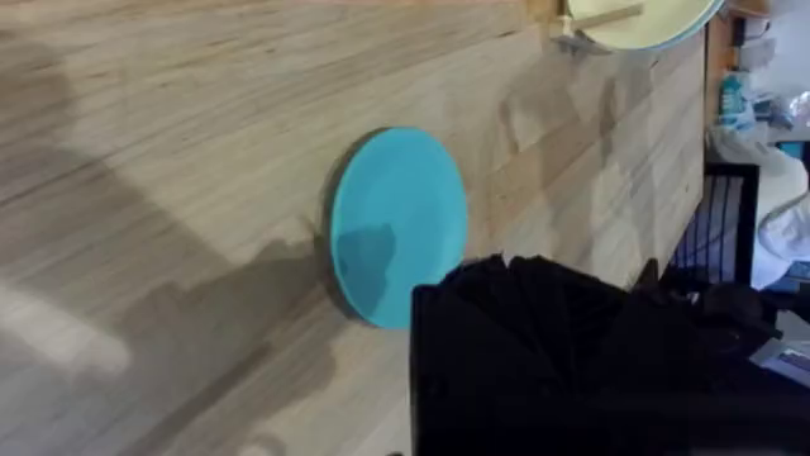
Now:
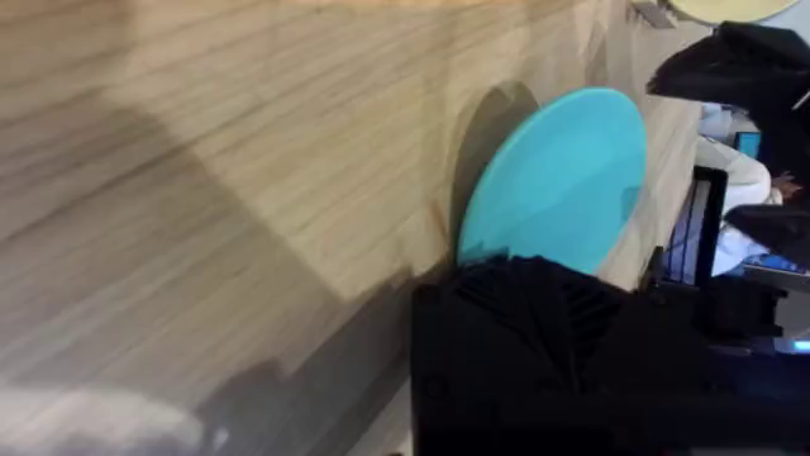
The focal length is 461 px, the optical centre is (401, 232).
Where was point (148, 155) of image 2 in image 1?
[27, 186]
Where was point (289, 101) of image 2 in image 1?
[141, 147]
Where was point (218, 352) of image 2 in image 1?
[91, 316]
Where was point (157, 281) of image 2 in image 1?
[38, 265]
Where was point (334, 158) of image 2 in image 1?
[188, 184]
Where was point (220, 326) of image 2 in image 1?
[92, 297]
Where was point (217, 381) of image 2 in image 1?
[91, 336]
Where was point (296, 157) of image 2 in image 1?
[151, 184]
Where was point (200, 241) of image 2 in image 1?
[71, 240]
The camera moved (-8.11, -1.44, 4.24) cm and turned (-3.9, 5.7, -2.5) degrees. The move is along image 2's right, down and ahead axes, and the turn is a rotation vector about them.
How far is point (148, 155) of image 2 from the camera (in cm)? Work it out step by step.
Match in image 1: (27, 186)
Lens distortion: small
Without the rotation = (27, 186) rotated by (3.9, -5.7, 2.5) degrees = (-57, 129)
Parallax in x = -57 − 148 = -205 px
Pixels from centre = -57 − 401 = -458 px
Depth = (focal length × move right − pixels from centre × move ahead) ÷ parallax = (461 × (-8.11) − (-458) × 4.24) ÷ (-205) = (-3738.71 − (-1941.92)) ÷ (-205) = -1796.79 ÷ (-205) = 8.8 cm
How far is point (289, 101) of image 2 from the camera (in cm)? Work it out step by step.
Match in image 1: (141, 147)
Lens distortion: small
Without the rotation = (141, 147) rotated by (3.9, -5.7, 2.5) degrees = (77, 94)
Parallax in x = 77 − 289 = -212 px
Pixels from centre = 77 − 401 = -324 px
Depth = (focal length × move right − pixels from centre × move ahead) ÷ parallax = (461 × (-8.11) − (-324) × 4.24) ÷ (-212) = (-3738.71 − (-1373.76)) ÷ (-212) = -2364.95 ÷ (-212) = 11.2 cm
